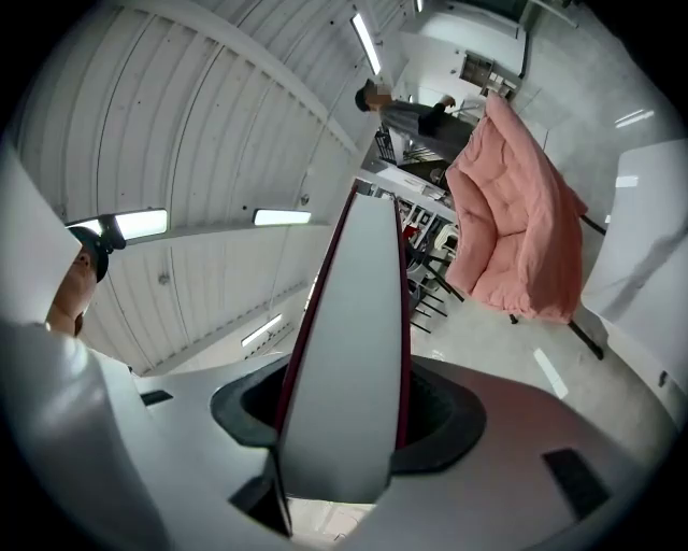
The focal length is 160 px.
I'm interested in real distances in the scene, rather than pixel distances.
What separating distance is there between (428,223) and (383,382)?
3525 mm

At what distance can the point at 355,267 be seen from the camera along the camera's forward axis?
104 millimetres

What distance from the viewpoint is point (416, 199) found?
3152 mm

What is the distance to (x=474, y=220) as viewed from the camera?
2.400 ft

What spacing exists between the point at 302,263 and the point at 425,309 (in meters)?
3.163

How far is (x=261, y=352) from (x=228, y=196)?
14.627 feet

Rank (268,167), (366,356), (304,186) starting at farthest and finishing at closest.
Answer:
(304,186)
(268,167)
(366,356)

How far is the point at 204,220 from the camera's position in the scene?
146.6 centimetres

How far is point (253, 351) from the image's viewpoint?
3896mm

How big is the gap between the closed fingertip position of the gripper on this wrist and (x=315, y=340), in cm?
3.2

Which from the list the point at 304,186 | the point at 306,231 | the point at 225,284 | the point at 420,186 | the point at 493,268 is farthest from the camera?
the point at 420,186

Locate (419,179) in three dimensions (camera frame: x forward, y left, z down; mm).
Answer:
(4692, -2466, -3190)

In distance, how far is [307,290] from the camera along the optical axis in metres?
5.171

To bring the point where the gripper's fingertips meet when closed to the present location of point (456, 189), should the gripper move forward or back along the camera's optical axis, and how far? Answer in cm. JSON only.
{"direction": "forward", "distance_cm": 66.8}

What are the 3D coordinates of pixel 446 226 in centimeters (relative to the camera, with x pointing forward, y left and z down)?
(224.3, -157.4, -74.8)

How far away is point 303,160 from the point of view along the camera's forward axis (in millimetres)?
2360

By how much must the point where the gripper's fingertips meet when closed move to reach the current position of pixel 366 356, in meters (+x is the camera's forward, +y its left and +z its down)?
(-0.028, -0.017, -0.010)

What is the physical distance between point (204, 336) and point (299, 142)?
11.773ft

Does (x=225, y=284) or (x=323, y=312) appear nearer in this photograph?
(x=323, y=312)

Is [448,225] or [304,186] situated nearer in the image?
[448,225]

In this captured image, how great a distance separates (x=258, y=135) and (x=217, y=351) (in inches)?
143.86

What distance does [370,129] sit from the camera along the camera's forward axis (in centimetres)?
309.9

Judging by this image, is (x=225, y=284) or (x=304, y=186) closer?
(x=225, y=284)

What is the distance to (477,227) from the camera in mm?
713

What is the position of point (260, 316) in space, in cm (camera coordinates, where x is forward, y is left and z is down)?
(345.9, 200.1, 99.9)

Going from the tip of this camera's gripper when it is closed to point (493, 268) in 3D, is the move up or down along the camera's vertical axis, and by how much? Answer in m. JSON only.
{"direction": "up", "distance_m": 0.081}

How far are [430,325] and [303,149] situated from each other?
10.994ft
